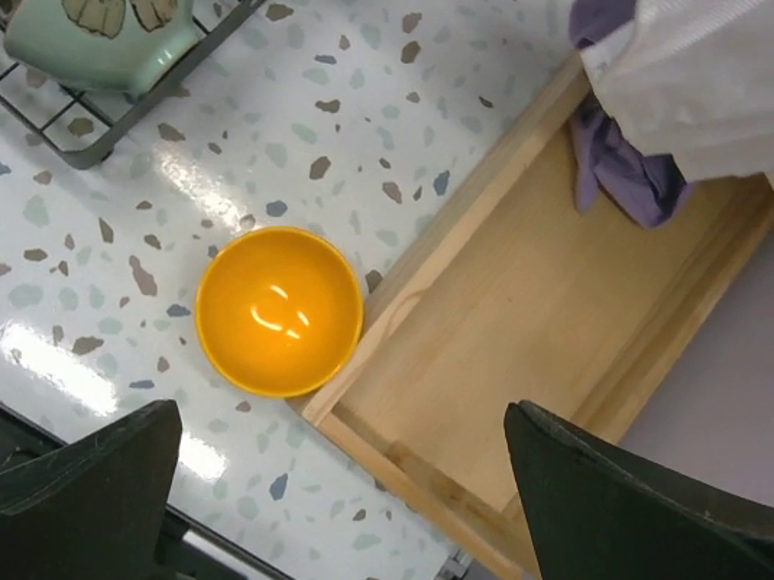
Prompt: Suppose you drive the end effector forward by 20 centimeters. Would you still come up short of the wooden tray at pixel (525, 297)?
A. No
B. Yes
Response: B. Yes

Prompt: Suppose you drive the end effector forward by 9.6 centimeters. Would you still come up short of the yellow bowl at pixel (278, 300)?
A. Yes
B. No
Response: A. Yes

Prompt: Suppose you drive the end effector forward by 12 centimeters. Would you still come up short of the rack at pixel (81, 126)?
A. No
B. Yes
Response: B. Yes

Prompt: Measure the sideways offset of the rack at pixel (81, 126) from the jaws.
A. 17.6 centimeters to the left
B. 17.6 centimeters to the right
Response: A. 17.6 centimeters to the left

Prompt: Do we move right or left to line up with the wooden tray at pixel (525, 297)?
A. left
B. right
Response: B. right

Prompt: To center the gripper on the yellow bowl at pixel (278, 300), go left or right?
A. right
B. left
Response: B. left

